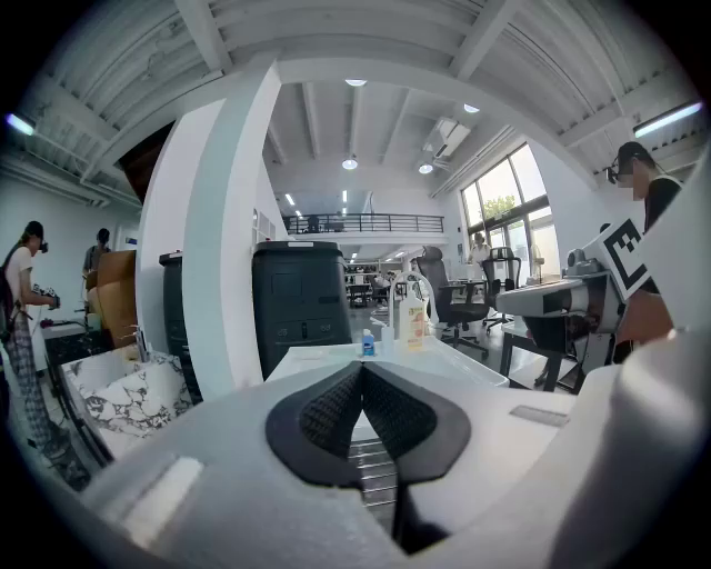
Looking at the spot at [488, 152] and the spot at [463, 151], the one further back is the spot at [463, 151].
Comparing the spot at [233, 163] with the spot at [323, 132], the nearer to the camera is the spot at [233, 163].
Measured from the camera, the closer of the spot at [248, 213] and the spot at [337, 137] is the spot at [248, 213].
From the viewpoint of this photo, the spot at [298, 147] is 15.3 feet away.
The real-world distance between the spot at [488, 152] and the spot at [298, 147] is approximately 19.6 feet.
